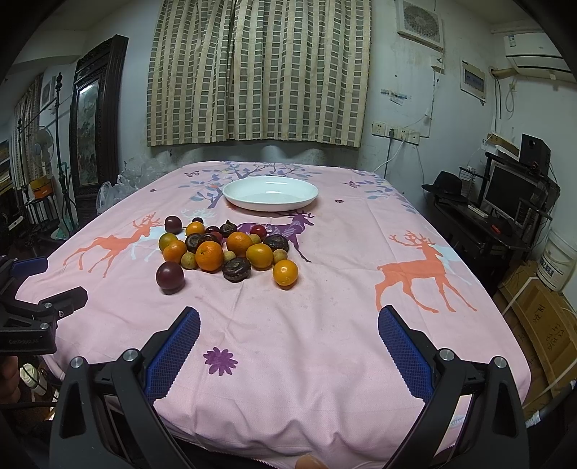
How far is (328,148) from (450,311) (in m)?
1.241

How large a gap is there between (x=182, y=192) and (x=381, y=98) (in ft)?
4.115

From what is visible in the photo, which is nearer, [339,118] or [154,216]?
[154,216]

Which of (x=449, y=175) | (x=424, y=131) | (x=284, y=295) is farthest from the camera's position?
(x=424, y=131)

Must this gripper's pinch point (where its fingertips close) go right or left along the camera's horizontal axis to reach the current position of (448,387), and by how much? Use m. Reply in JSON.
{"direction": "right", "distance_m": 0.049}

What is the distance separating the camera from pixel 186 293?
0.276 metres

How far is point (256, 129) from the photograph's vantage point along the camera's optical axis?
44.60 inches

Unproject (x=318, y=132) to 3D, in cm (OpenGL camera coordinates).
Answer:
(16.0, 62.2, -111.0)

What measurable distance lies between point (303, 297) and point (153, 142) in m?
1.554

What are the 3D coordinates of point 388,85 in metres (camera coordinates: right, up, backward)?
(0.612, 0.996, -1.018)

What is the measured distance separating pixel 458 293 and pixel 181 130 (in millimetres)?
1577

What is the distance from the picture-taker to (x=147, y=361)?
2.38 inches

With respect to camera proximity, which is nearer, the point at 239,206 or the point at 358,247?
the point at 358,247

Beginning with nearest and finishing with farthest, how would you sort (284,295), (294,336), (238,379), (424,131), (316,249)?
(238,379) → (294,336) → (284,295) → (316,249) → (424,131)

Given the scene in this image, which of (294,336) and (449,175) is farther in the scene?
(449,175)

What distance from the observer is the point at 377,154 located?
1.258 meters

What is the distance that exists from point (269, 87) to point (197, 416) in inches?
56.65

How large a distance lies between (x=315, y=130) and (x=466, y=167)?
1.150 m

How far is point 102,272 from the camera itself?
28.8 centimetres

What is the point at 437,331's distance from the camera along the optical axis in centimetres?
22.4

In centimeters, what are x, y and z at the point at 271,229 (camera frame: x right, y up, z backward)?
(-3.8, 3.3, -45.0)

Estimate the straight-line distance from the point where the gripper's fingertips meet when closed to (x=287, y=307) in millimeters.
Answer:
146

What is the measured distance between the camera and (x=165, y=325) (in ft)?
0.731

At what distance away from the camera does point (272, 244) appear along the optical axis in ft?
1.203

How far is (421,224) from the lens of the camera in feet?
1.587

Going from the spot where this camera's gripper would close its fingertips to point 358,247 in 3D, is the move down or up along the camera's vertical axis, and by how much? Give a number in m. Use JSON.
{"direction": "up", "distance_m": 0.033}

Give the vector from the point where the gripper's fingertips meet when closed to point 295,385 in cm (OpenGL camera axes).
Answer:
(0.4, -8.9, -4.1)
